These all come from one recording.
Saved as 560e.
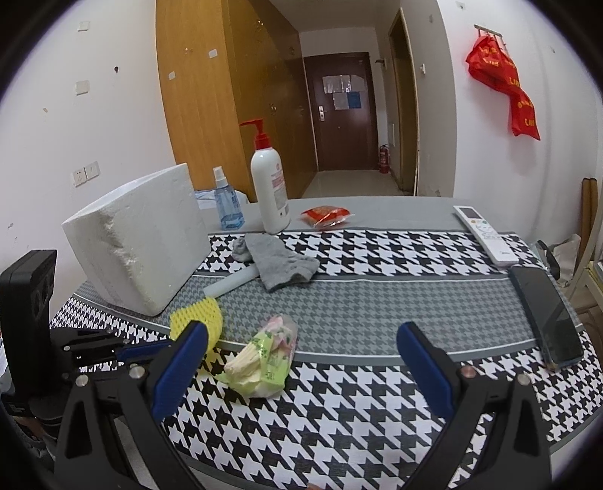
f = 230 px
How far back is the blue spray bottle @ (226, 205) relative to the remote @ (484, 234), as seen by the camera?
about 5.8 inches
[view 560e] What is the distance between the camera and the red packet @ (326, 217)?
about 15.0 inches
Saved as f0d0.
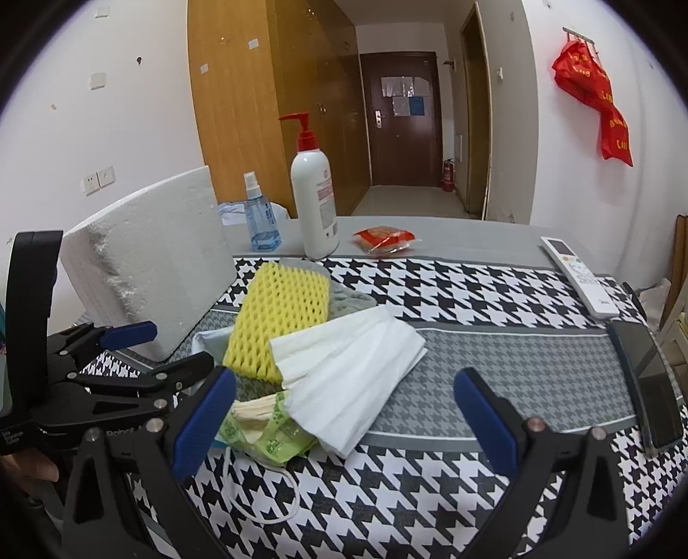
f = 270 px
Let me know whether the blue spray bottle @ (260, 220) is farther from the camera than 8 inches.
yes
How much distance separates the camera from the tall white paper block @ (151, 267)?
about 8.0 inches
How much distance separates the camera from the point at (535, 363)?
about 7.0 inches
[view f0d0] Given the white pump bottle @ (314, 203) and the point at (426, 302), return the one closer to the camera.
the point at (426, 302)
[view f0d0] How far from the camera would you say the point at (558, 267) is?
about 11.4 inches
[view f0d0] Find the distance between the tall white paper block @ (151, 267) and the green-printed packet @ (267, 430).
about 7.4 inches
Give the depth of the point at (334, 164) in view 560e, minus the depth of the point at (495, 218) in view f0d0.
81.1 inches
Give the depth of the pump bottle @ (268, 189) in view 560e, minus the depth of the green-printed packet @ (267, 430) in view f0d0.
8.9 inches
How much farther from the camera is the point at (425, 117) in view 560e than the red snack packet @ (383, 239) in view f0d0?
39.1 inches
